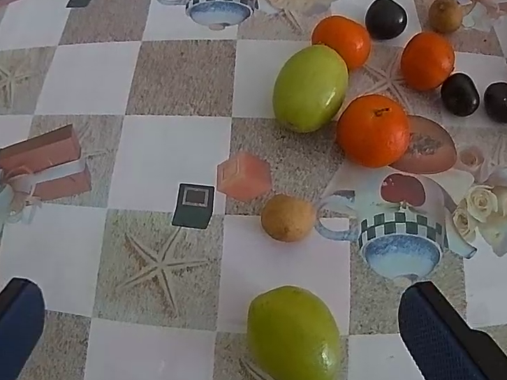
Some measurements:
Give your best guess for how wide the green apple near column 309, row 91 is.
3.7 cm.
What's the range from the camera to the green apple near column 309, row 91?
21.9 cm.
